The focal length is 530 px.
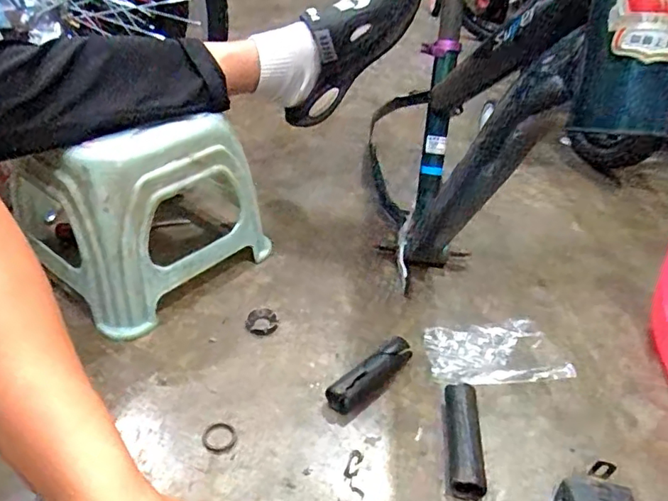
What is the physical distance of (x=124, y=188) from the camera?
22.37 inches

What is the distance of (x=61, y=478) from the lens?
0.26m

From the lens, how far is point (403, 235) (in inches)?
30.65

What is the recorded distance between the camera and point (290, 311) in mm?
691

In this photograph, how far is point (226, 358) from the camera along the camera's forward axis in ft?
2.07

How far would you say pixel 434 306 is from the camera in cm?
72.6

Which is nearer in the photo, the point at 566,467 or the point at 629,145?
the point at 566,467

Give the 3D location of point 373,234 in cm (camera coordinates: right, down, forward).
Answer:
(6.2, -2.5, 84.0)

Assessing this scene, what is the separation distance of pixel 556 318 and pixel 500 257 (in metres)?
0.14

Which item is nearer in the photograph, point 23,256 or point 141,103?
point 23,256

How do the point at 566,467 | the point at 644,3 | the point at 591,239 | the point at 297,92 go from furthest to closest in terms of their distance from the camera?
the point at 591,239, the point at 297,92, the point at 566,467, the point at 644,3

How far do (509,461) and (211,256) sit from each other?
424 millimetres

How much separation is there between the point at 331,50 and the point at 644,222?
60.8 cm

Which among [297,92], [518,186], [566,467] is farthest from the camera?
[518,186]

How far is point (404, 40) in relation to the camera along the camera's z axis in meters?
1.53

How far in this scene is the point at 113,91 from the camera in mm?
583

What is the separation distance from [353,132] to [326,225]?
0.36 meters

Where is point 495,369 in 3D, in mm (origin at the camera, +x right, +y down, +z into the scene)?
(178, 132, 599)

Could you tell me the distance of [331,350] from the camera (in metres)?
0.65

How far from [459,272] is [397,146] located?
39.6cm

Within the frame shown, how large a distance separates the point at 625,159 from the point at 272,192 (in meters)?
0.68

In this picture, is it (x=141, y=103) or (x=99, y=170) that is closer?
(x=99, y=170)

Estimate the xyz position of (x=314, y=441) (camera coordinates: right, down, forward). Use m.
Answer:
(-0.020, 0.196, 0.545)
